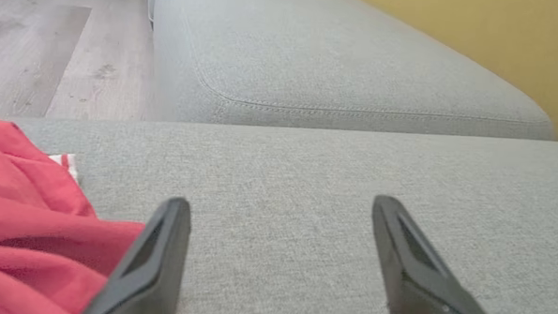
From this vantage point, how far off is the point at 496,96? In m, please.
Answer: 0.669
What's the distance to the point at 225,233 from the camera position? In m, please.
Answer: 0.230
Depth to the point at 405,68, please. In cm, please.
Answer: 66.2
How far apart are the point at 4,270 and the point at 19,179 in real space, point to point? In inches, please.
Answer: 2.8
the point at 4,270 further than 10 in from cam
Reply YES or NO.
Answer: NO
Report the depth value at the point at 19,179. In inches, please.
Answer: 7.5
